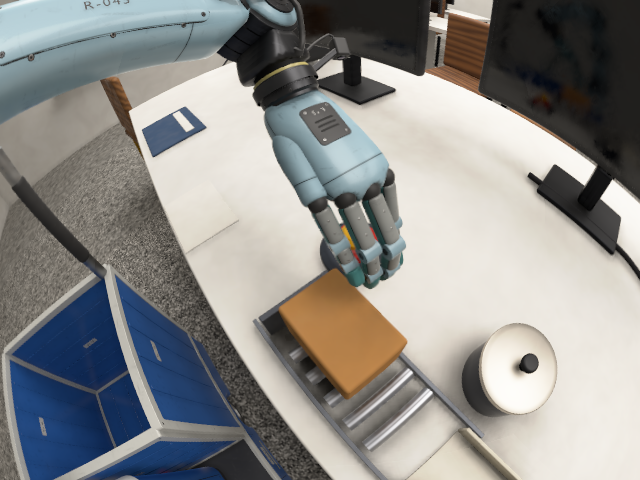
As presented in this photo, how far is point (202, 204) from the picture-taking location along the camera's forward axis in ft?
1.993

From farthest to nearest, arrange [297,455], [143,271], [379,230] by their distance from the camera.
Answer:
[143,271]
[297,455]
[379,230]

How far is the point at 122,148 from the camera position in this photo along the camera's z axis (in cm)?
239.7

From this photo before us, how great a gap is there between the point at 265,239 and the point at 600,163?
765mm

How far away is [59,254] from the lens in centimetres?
159.3

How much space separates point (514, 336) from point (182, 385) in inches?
28.89

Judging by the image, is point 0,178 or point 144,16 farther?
point 0,178

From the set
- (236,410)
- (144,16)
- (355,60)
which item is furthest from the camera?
(236,410)

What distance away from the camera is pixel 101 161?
7.618 feet

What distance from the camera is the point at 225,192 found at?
24.71 inches

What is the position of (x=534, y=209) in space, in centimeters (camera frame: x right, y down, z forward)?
(48.7, -6.9, 52.4)

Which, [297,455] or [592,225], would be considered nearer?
[592,225]

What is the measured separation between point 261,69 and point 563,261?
622mm

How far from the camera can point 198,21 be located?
0.152 m

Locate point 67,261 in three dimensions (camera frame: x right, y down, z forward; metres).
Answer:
(-1.864, 0.159, 1.541)

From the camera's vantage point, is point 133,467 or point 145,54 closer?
point 145,54

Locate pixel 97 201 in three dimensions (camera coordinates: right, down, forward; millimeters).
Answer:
(-1880, -325, 1907)

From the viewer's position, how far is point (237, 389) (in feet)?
3.407

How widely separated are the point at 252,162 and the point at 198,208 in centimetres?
18.2

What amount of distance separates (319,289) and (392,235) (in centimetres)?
12.4

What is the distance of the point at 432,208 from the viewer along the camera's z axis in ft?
1.796

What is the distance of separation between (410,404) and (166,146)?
0.916 meters

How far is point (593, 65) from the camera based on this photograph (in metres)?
0.308
